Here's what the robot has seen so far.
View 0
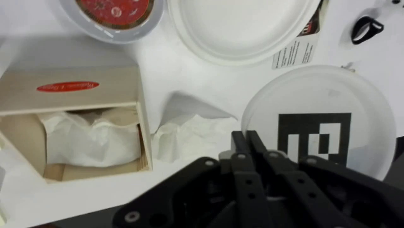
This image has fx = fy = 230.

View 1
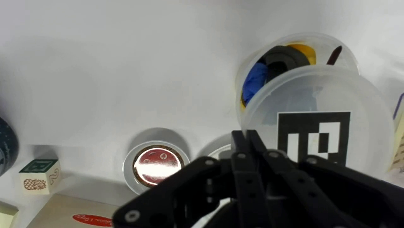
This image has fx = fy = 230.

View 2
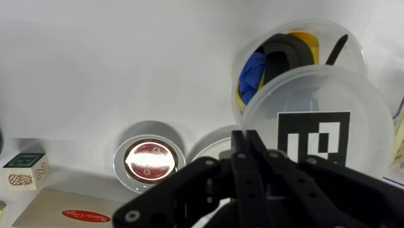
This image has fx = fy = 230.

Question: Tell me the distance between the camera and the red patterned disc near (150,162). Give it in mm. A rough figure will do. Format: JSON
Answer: {"value_mm": 292}

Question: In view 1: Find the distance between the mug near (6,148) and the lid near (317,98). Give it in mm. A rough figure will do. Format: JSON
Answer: {"value_mm": 327}

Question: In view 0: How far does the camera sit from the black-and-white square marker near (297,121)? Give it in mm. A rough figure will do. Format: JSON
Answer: {"value_mm": 181}

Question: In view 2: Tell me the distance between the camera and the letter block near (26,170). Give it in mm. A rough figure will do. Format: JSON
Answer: {"value_mm": 252}

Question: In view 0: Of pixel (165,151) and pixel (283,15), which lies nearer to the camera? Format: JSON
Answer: {"value": "pixel (283,15)"}

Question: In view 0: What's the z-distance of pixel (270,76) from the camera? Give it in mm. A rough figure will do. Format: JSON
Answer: {"value_mm": 320}

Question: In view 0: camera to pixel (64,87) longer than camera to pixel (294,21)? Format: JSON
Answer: {"value": false}

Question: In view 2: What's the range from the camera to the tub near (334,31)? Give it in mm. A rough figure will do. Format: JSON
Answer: {"value_mm": 251}

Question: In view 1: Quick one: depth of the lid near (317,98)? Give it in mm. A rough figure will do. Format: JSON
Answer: {"value_mm": 177}

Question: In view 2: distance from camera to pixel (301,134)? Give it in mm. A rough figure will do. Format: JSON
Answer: {"value_mm": 178}

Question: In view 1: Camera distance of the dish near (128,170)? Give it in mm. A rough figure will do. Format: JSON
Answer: {"value_mm": 300}

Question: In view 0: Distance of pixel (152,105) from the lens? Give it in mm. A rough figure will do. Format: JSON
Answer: {"value_mm": 315}

